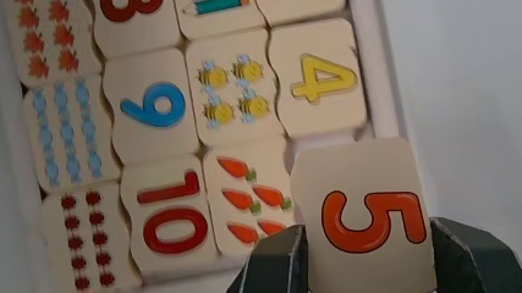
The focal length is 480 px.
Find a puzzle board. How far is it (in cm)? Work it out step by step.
Pixel: (364, 64)
Opposite edges: (6, 126), (389, 62)
Size in the image = √((389 − 6)² + (126 − 62)²) = 388 px
Physical size ≈ 12.9 cm
Depth = focal length × physical size ÷ size in the image = 480 × 12.9 ÷ 388 = 16.0 cm
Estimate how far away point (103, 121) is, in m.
0.156
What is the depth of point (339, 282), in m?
0.102
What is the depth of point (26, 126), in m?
0.158
